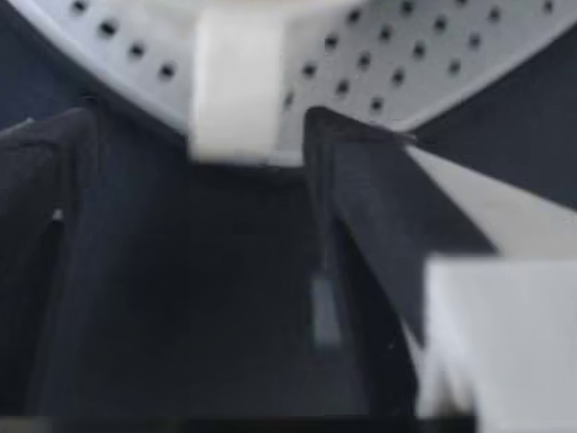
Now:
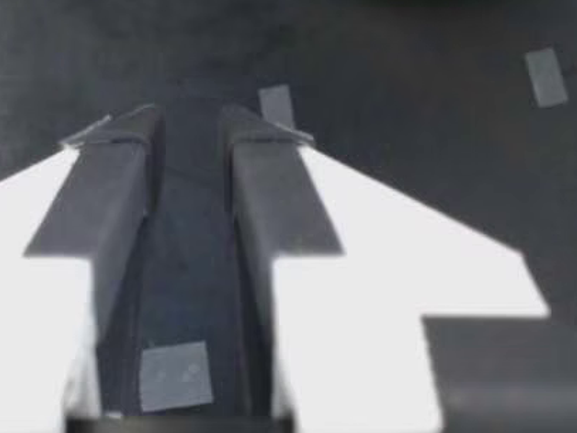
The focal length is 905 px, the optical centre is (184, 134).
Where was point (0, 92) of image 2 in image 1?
out of view
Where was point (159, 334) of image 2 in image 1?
out of view
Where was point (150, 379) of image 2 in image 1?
out of view
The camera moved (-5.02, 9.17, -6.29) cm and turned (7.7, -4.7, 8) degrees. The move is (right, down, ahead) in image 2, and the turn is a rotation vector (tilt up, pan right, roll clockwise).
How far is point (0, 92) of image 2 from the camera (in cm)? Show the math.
Match in image 1: out of view, so can't triangulate
Depth by eye ≈ 31.4 cm
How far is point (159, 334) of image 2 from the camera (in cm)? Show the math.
Match in image 1: out of view, so can't triangulate
Depth by eye ≈ 29.0 cm
